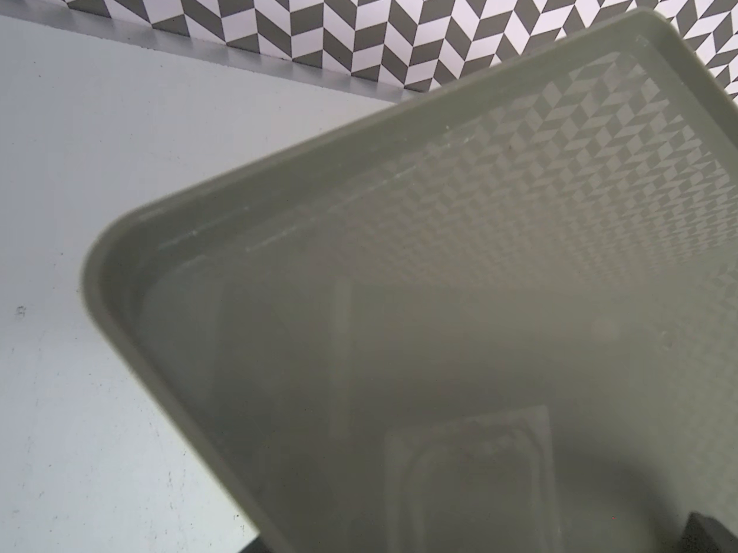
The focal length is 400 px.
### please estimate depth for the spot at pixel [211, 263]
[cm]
9.1 centimeters

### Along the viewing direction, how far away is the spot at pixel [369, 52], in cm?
36.7 centimeters

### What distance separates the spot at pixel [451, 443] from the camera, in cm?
8.5 centimeters

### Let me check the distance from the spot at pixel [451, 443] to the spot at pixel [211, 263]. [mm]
62 millimeters

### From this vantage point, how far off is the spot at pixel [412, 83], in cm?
39.6 centimeters

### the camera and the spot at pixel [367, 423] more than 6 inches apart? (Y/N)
N

